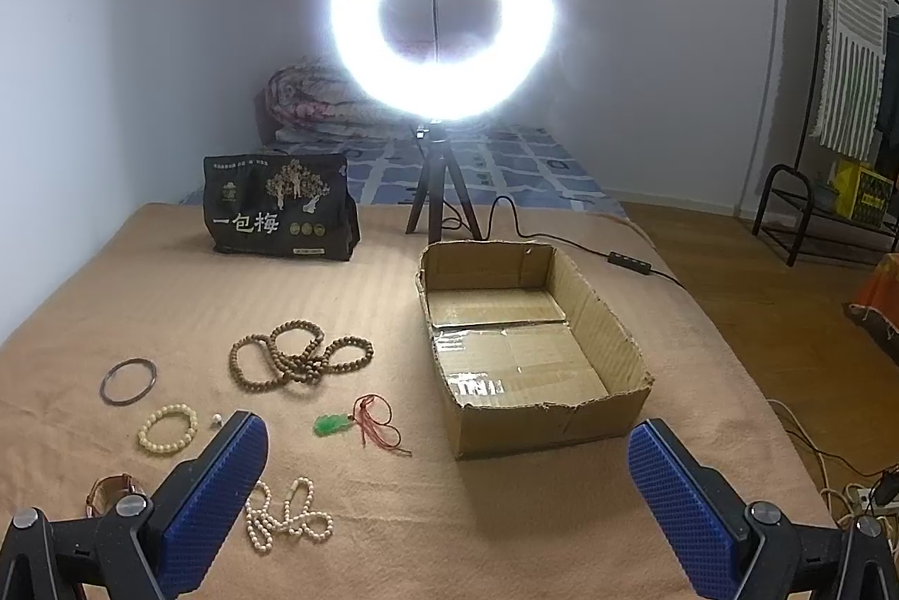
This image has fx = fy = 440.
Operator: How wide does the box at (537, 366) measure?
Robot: About 18.6 cm.
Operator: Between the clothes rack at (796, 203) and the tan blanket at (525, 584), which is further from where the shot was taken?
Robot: The clothes rack.
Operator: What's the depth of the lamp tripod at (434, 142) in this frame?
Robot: About 56.9 cm.
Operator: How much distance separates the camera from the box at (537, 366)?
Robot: About 42.1 cm.
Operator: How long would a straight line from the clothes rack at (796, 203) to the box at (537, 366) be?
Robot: About 185.8 cm.
